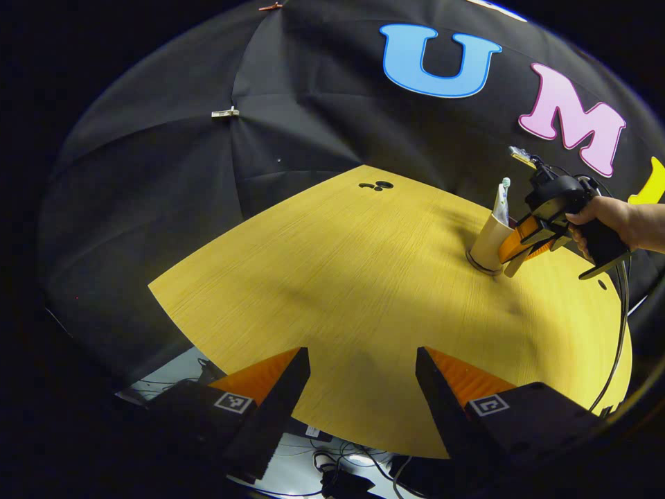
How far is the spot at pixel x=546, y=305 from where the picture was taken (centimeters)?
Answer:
26.5
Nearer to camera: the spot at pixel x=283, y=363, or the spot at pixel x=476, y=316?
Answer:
spot at pixel x=283, y=363
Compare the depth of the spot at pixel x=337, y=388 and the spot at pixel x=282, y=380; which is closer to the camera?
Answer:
spot at pixel x=282, y=380
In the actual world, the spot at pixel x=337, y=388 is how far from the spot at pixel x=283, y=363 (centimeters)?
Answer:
10.9
